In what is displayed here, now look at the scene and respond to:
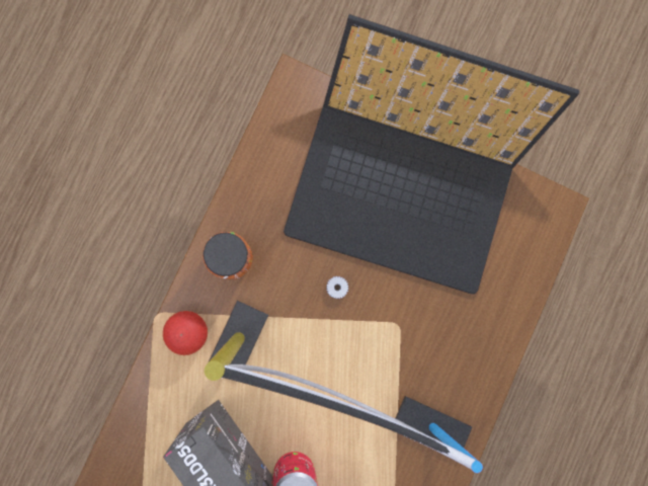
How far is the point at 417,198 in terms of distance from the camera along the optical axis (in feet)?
3.376

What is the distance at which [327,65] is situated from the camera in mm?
1721

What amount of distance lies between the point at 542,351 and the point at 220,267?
3.733 ft

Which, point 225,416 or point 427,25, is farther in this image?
point 427,25

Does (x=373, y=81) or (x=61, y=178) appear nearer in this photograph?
(x=373, y=81)

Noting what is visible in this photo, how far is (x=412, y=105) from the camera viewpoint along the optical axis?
0.969 metres

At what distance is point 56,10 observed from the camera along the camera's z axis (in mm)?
1676

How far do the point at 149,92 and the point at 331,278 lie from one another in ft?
3.127

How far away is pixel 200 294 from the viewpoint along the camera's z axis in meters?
1.005

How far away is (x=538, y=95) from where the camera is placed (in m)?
0.882

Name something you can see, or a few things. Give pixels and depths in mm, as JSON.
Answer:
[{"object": "jar", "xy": [227, 255], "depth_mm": 893}, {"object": "laptop", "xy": [417, 153], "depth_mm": 1035}, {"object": "gear", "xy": [340, 284], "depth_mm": 1004}]

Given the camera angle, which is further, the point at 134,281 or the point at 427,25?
the point at 427,25

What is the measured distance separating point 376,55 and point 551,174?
1.025m

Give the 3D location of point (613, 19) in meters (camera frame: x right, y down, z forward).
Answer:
(0.830, -0.641, 1.793)

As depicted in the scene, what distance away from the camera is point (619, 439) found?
5.600 ft

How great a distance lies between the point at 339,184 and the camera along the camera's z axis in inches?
40.20

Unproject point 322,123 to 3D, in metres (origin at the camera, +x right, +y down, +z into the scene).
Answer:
(-0.003, -0.198, 1.027)

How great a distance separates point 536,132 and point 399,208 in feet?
0.788
